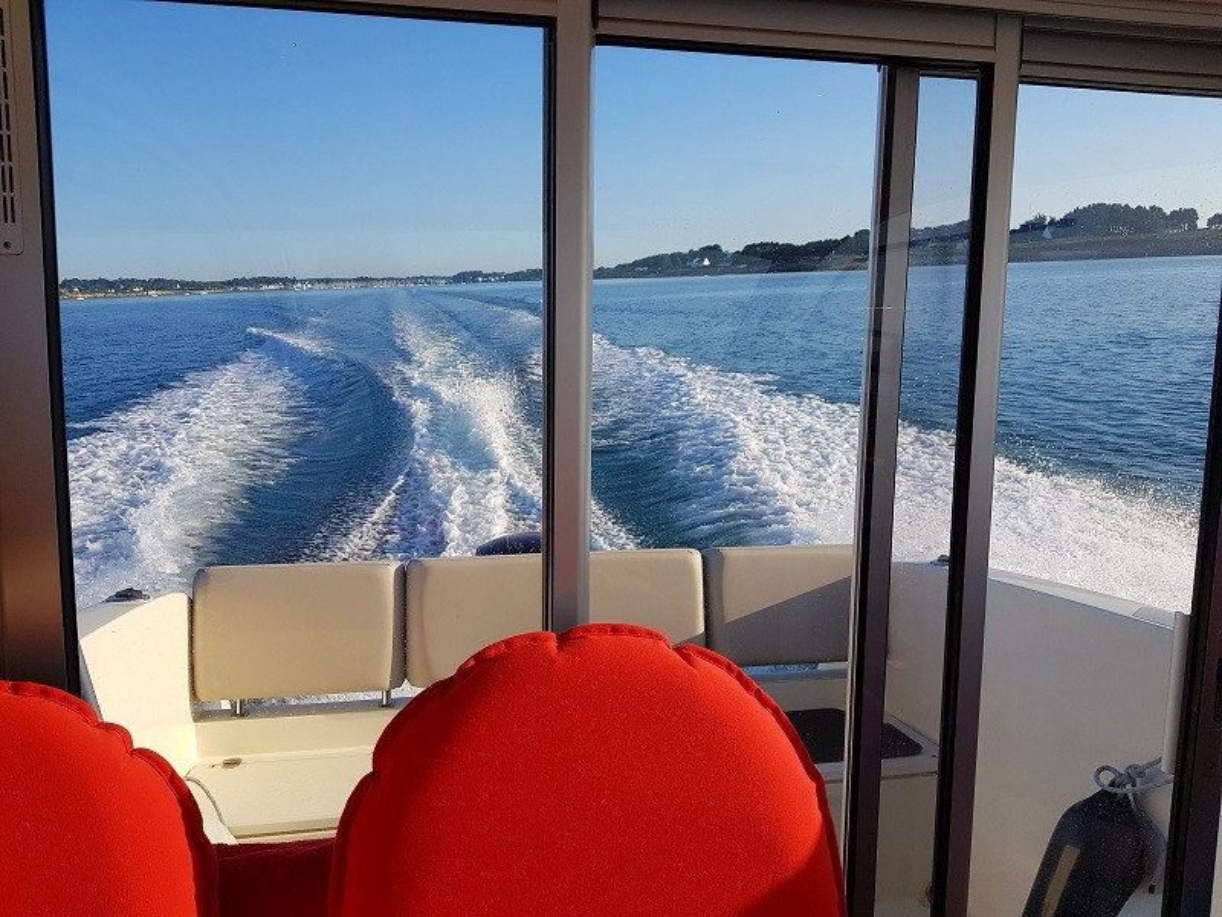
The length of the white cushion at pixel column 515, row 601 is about 72.3 cm.
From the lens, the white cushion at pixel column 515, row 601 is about 390.4 cm away.
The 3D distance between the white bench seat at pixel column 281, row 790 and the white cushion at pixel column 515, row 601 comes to 75.5 cm.
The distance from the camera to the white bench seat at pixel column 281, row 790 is 395.2 cm.
